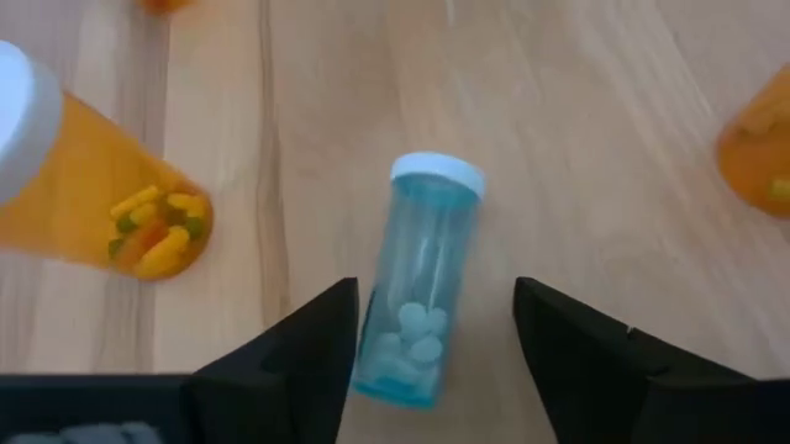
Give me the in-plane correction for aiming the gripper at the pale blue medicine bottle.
Left 0.5 cm; up 0.6 cm.

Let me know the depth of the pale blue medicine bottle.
10.1 cm.

